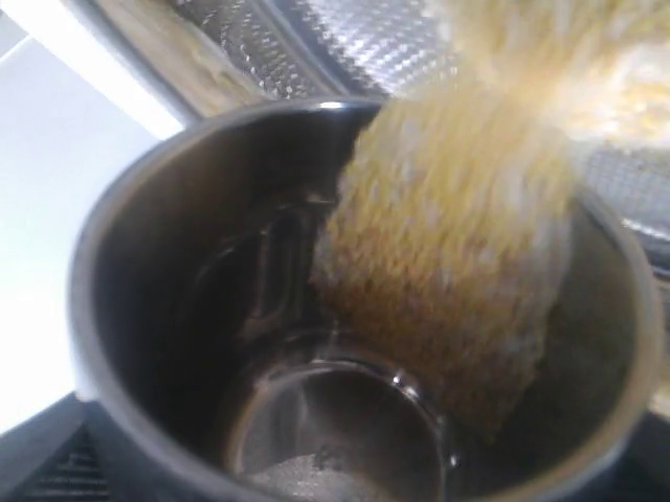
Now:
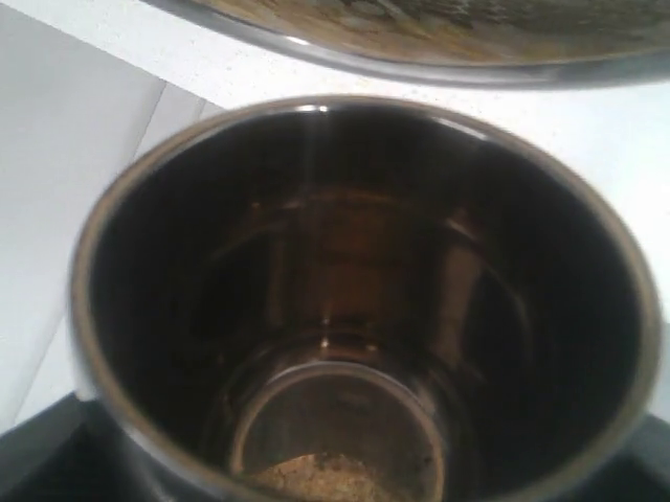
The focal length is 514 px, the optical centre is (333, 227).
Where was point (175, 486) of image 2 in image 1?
on the gripper
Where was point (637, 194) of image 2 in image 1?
out of view
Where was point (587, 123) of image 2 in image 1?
out of view
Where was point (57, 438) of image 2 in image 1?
on the gripper
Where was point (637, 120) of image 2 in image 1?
out of view
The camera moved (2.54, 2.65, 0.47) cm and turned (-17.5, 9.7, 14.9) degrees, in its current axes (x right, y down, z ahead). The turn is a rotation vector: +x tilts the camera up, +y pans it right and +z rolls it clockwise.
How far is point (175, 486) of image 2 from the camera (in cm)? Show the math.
Same point in image 1: it moves with the camera, so can't triangulate
Depth by eye ≈ 6.0 cm
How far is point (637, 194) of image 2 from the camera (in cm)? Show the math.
Same point in image 1: out of view, so can't triangulate
Depth by eye ≈ 29.9 cm
